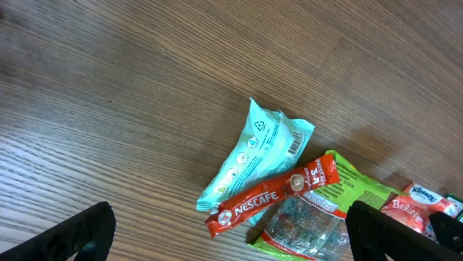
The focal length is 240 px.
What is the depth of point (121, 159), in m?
0.232
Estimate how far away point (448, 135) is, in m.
0.329
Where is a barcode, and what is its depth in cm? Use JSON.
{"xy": [298, 135], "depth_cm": 24.1}
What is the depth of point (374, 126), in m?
0.293
